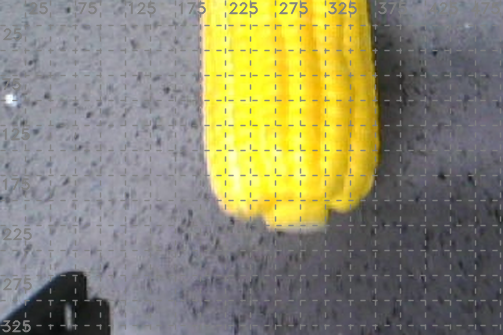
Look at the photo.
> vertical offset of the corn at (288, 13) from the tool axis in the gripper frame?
up 30 mm
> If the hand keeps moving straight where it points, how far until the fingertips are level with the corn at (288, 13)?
97 mm
